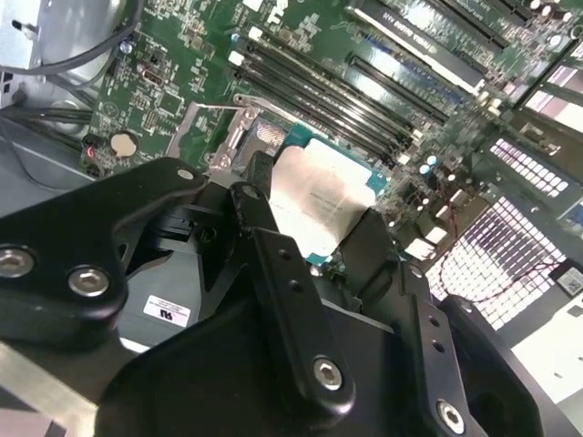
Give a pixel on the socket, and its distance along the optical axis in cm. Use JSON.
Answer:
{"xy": [264, 137], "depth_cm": 29.3}

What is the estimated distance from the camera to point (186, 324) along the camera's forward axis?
0.807ft

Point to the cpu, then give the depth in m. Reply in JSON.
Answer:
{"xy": [323, 196], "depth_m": 0.144}

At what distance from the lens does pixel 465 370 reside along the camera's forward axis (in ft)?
0.330

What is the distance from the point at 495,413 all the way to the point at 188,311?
208 mm

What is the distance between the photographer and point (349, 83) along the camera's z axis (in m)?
0.273

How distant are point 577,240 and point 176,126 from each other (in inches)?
11.34

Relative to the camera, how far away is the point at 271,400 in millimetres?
62

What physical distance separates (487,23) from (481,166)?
0.361 ft

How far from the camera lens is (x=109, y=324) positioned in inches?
2.38

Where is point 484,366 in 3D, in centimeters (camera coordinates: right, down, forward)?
(5.2, 4.1, 9.6)

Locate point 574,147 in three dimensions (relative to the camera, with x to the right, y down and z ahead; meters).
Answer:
(0.174, -0.043, 0.218)

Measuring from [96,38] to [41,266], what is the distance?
0.903 ft

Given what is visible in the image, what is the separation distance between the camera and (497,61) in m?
0.265

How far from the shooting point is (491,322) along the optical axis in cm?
24.0

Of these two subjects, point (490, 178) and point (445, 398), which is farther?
point (490, 178)

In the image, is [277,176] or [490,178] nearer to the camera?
[277,176]

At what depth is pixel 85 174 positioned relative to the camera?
307mm

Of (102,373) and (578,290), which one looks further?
(578,290)
